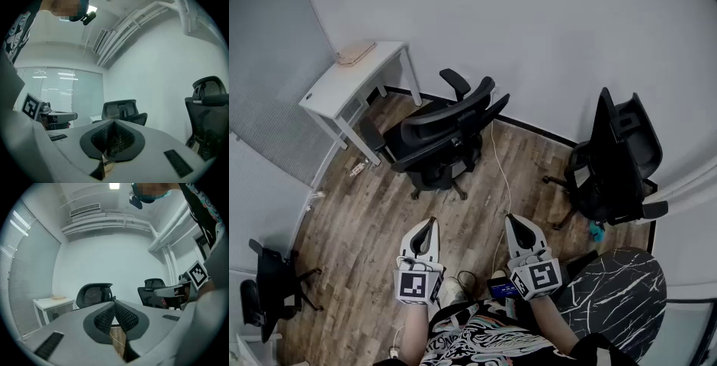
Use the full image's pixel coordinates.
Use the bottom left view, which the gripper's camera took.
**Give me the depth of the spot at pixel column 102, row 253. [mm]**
About 1360mm

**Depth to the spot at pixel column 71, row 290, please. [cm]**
About 116.7cm

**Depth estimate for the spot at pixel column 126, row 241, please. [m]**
About 1.437m

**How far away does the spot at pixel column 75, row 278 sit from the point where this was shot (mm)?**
About 1231mm

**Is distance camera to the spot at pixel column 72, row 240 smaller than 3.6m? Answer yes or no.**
Yes

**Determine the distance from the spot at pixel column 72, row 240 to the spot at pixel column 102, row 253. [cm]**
About 144.0cm

